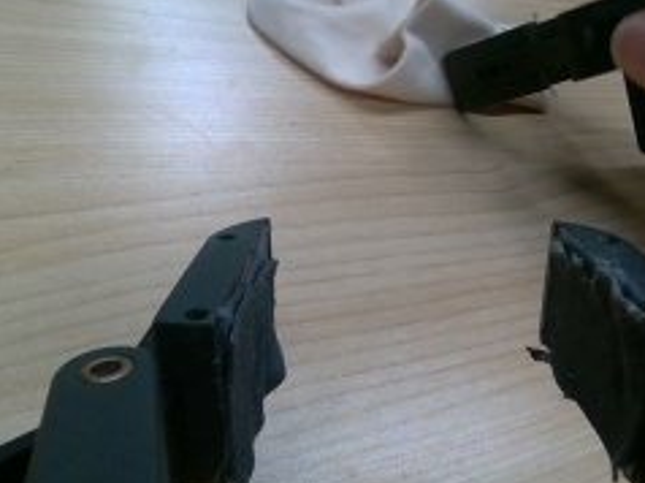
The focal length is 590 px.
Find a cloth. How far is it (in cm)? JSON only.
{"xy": [369, 47], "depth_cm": 23.0}
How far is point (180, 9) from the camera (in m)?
0.22
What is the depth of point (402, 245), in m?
0.17
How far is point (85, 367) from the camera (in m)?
0.07
